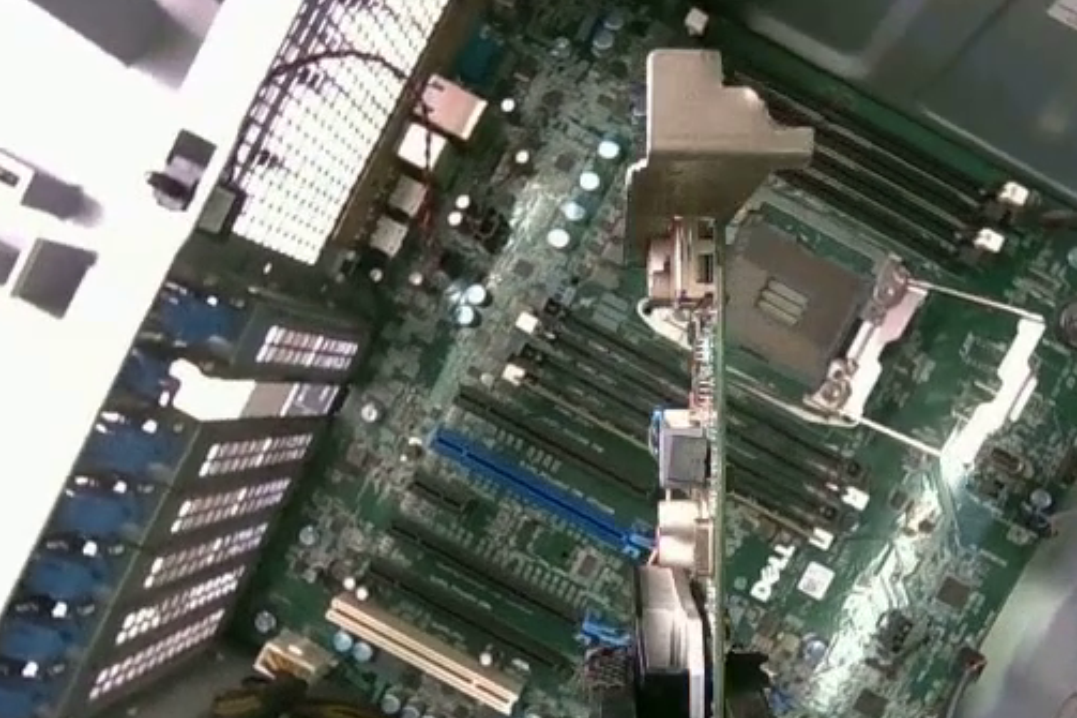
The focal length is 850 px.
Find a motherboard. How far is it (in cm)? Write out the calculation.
Location: (934, 350)
Endpoints: (352, 266), (1007, 594)
Size in the image = sqrt((1007 - 352)^2 + (594 - 266)^2) = 733 px
Actual size ≈ 30.2 cm
Distance from the camera = focal length * actual size / size in the image = 850 * 30.2 / 733 = 35.0 cm
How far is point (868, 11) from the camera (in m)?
0.30
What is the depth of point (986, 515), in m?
0.35
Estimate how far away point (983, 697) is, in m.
0.37
